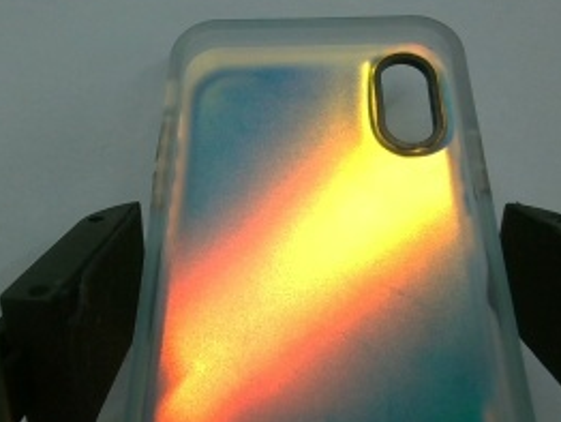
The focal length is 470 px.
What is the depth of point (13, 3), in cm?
14.3
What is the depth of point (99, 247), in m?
0.075
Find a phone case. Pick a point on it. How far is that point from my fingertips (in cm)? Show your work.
Where the fingertips would meet: at (313, 233), depth ≈ 11.2 cm
Phone case: at (326, 358), depth ≈ 7.7 cm
Forward = object depth - fingertip depth = 7.7 - 11.2 = -3.5 cm
Right of the fingertips ≈ -0.1 cm
Down from the fingertips ≈ 2.0 cm
Total distance = √(forward² + right² + down²) = √((-3.5)² + (-0.1)² + 2.0²) = 4.0 cm
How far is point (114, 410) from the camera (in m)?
0.086
